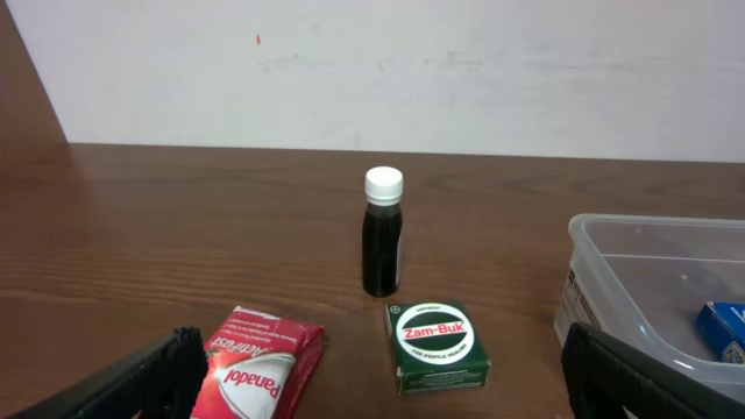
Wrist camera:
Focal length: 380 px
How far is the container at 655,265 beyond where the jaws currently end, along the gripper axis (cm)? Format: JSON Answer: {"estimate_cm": 17}
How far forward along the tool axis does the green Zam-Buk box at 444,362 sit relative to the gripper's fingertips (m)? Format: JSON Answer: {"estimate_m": 0.11}
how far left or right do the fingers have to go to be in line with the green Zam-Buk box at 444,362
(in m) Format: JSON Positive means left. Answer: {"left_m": -0.05}
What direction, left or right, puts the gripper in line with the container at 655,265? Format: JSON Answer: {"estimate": "right"}
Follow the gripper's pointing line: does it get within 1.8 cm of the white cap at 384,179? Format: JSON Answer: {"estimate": false}
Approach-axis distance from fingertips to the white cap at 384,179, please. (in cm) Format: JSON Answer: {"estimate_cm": 20}
